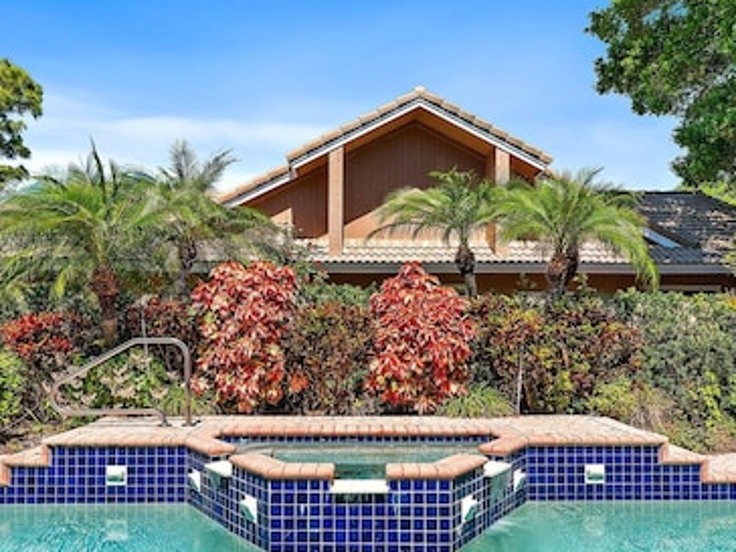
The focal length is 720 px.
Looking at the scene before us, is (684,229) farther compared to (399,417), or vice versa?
(684,229)

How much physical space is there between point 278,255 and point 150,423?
4090 millimetres

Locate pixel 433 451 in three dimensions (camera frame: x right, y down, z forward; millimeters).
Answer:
(755, 2023, 8119)

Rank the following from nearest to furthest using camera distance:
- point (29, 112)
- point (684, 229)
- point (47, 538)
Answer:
point (47, 538)
point (684, 229)
point (29, 112)

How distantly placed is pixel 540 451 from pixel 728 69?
14474 mm

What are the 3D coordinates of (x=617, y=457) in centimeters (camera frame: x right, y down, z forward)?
(294, 215, 832)

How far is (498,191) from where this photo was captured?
43.3ft

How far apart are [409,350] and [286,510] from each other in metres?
4.79

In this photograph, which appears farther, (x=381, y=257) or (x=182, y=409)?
(x=381, y=257)

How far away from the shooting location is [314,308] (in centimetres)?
1164

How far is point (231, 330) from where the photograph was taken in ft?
36.3

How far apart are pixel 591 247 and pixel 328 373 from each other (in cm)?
851

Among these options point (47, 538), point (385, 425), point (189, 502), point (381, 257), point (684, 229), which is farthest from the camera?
point (684, 229)

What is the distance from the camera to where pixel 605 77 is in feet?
69.5

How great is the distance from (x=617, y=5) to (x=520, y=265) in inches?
322

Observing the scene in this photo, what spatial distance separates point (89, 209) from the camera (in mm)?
11522

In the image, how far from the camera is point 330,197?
54.6 ft

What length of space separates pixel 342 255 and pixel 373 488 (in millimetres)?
10178

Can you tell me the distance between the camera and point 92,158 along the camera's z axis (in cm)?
1206

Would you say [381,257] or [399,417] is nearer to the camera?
[399,417]

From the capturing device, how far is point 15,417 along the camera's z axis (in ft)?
35.1

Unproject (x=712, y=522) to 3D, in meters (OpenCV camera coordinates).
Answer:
(3.69, 2.64, 7.49)

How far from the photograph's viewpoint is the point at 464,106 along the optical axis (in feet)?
56.0
